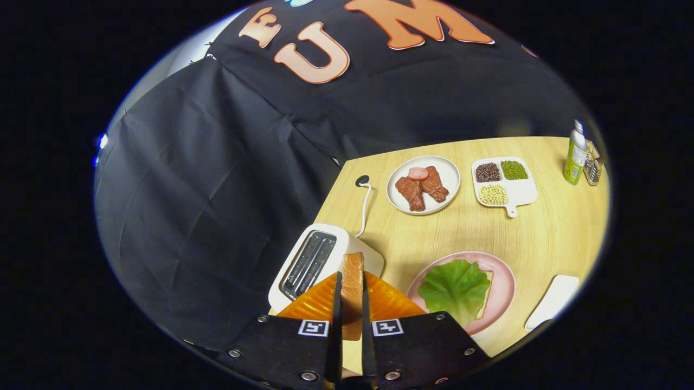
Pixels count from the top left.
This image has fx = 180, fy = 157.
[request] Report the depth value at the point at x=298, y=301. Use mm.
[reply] Depth: 89 mm.
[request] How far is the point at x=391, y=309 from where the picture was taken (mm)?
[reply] Depth: 82 mm.
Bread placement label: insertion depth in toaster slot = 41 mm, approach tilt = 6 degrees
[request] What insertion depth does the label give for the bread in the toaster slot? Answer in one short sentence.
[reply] The label gives an insertion depth of 41 mm.
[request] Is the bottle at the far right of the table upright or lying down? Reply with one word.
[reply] Upright
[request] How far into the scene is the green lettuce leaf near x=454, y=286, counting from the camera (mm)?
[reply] Its depth is about 231 mm.
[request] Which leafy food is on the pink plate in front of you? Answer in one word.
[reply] Lettuce
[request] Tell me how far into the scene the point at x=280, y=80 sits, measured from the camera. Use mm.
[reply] Roughly 609 mm from the viewpoint.
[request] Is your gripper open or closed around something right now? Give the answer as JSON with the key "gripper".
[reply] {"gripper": "closed"}
